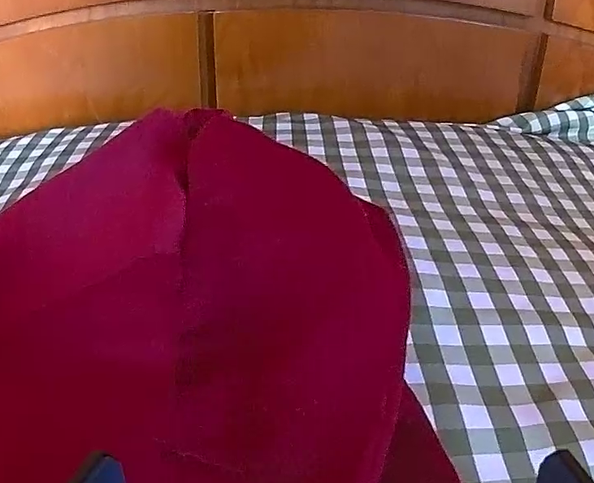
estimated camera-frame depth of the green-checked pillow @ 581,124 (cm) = 52.6
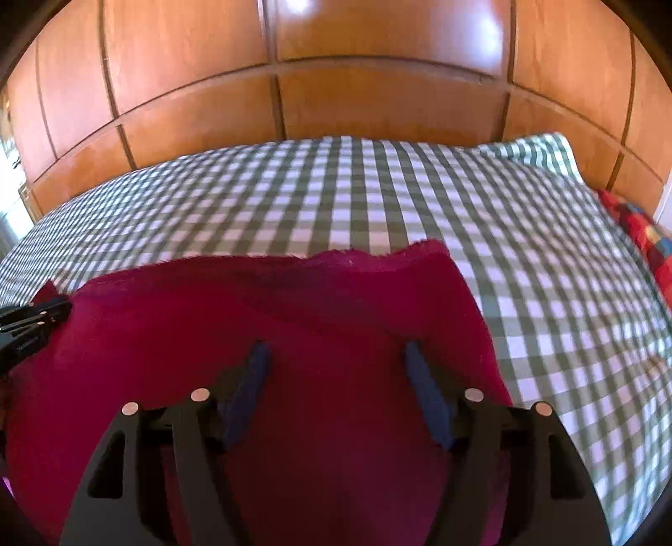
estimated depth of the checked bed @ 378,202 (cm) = 24.3
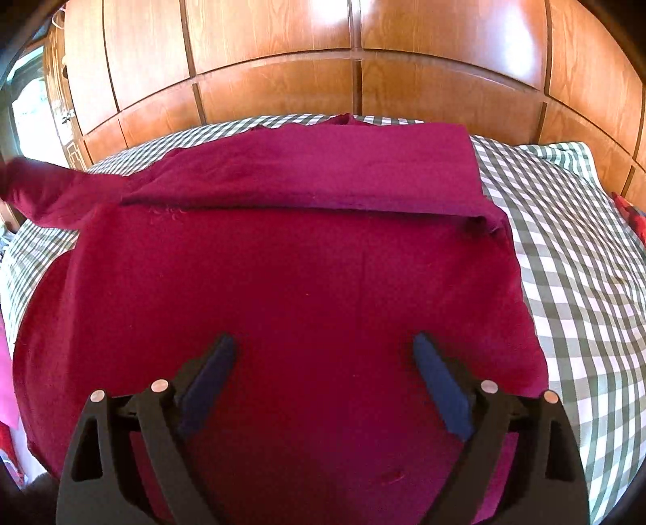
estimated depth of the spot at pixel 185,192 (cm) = 17.8
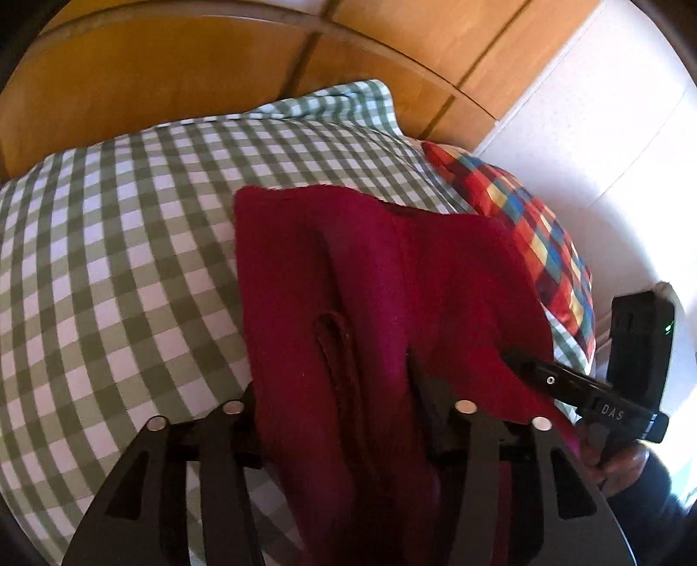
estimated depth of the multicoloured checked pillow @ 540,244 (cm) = 32.3
